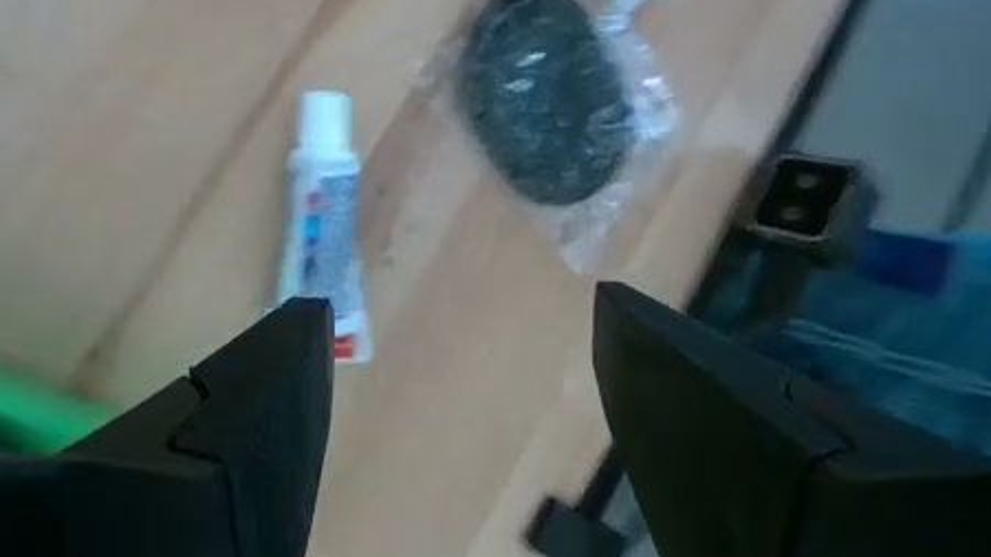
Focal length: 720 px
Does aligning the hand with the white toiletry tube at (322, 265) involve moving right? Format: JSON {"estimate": false}
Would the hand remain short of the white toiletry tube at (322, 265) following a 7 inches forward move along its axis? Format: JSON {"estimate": false}
